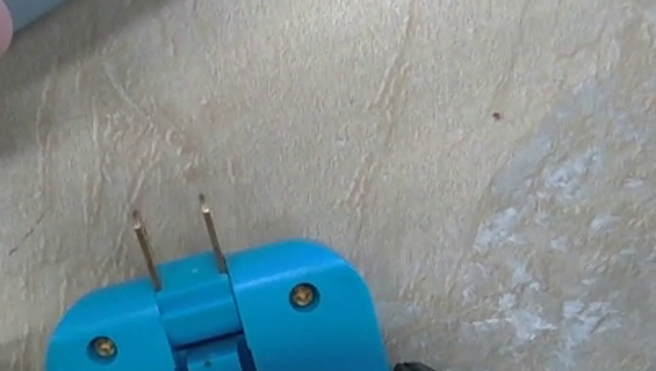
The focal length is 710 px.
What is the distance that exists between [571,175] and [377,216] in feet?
0.134

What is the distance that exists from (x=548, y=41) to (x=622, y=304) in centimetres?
5.7

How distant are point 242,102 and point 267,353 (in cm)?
5.2

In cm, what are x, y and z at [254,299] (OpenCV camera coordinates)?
(-1.3, 2.0, 12.4)

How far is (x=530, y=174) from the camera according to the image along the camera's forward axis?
15.8 centimetres

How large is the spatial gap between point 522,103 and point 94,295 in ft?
0.311

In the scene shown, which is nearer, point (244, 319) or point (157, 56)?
point (244, 319)

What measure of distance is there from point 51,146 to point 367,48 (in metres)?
0.067

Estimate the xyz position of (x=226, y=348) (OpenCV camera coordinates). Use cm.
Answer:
(-1.8, 2.9, 12.4)

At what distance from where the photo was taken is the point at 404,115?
153mm

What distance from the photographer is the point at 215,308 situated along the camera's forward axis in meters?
0.124

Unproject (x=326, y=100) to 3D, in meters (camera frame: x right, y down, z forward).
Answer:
(-0.001, -0.017, 0.150)

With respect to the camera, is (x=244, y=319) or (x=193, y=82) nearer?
(x=244, y=319)

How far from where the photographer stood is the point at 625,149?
0.528 feet

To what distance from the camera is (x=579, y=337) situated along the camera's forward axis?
0.528 ft

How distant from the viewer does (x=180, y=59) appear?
0.474 ft

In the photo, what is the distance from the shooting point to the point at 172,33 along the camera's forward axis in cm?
14.4

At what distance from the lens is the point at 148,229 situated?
14.4 cm

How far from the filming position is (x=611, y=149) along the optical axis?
16.0 cm

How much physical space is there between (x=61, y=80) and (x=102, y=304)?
4.8 centimetres

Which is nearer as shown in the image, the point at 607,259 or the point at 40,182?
the point at 40,182
